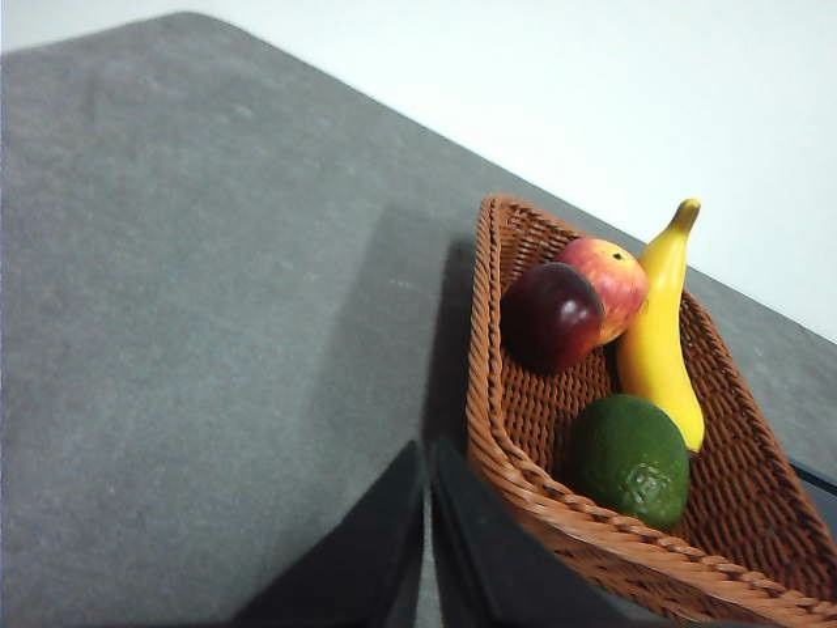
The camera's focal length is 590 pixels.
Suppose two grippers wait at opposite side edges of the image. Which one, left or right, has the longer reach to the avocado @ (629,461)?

left

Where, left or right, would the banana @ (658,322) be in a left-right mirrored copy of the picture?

left

